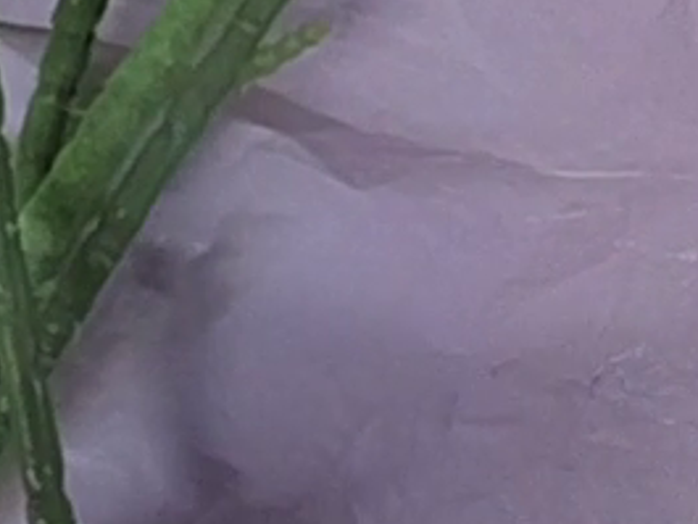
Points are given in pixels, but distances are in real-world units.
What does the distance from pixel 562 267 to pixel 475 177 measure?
0.058 feet

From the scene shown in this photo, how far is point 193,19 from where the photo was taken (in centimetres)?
10.7

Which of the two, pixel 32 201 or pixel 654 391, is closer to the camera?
pixel 32 201

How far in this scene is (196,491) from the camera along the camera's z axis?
11.2 cm

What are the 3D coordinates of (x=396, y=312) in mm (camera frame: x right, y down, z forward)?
(6, 7, 119)

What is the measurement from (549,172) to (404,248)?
25 millimetres

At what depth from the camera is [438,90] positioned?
12.7 centimetres

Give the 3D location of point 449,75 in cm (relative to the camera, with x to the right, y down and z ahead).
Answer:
(1.5, -2.7, 12.8)

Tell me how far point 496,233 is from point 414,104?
0.021m

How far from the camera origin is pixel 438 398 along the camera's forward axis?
0.118 m

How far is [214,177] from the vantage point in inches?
4.57

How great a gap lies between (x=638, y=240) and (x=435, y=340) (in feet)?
0.114

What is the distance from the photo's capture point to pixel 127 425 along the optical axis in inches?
4.35

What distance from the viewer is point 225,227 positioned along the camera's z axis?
11.6 centimetres

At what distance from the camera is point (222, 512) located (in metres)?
0.112

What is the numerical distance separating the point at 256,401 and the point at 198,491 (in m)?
0.014

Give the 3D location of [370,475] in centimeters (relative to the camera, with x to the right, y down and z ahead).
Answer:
(0.3, 2.8, 11.6)

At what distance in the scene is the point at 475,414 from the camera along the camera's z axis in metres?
0.119

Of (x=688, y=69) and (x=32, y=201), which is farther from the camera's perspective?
(x=688, y=69)
